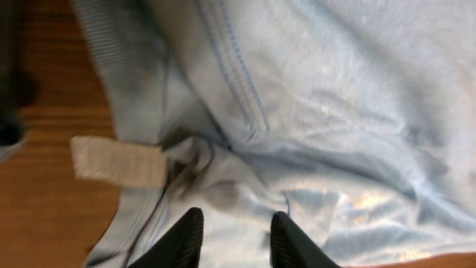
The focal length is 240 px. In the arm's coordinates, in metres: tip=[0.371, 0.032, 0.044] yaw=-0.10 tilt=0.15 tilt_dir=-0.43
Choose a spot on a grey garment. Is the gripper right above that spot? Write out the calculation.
Grey garment: at (329, 82)
Going straight down, the gripper lands at: (225, 153)
Offset right in the picture ≈ 0.054 m
Offset up in the picture ≈ 0.040 m
Picture right, in the arm's axes = (cos(yaw), sin(yaw)) = (cos(-0.10), sin(-0.10)) = (0.995, -0.100)
Picture up, in the arm's axes = (-sin(yaw), cos(yaw)) = (0.100, 0.995)
Move = offset right × picture right + offset up × picture up = 0.054 × (0.995, -0.100) + 0.040 × (0.100, 0.995) = (0.058, 0.034) m
Target = tip + move = (0.371, 0.032) + (0.058, 0.034) = (0.429, 0.066) m
Distance to move = √(0.058² + 0.034²) = 0.067 m
Lined up (within 0.02 m)? 0.067 ≥ 0.02, so no
